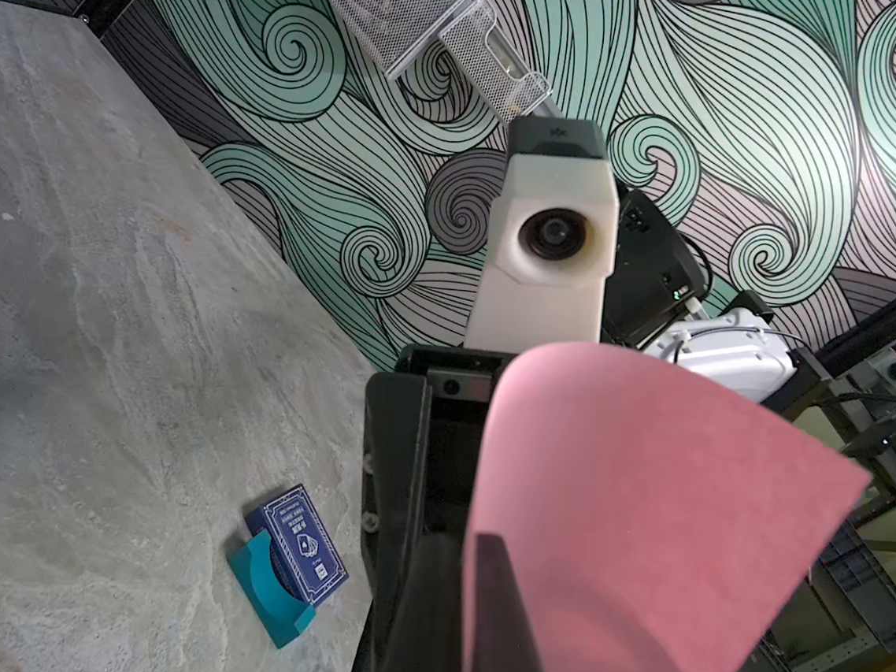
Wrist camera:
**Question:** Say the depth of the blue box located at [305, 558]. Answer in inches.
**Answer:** Approx. 17.8 inches

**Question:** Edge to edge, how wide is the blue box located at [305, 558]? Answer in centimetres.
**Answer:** Approx. 5.6 centimetres

